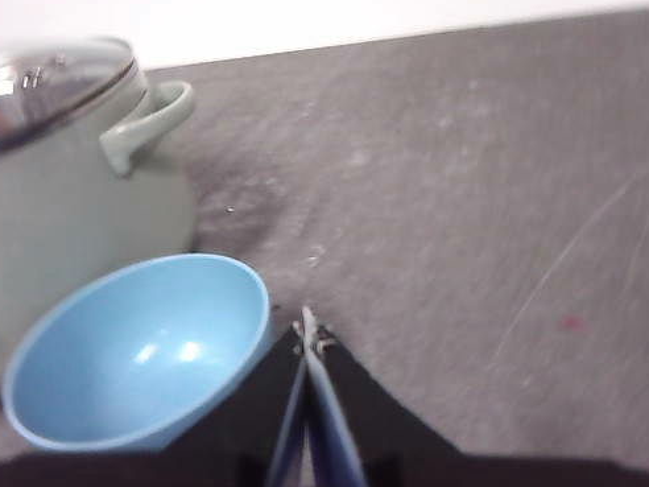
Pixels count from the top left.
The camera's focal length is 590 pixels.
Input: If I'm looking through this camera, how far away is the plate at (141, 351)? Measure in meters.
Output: About 0.315 metres
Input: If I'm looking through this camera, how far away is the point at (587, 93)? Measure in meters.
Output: About 0.506 metres
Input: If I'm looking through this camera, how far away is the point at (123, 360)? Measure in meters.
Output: About 0.311 metres
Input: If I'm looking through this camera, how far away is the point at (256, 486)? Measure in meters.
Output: About 0.070 metres
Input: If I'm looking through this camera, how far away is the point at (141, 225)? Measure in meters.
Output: About 0.336 metres
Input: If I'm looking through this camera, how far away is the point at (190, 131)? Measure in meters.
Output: About 0.639 metres
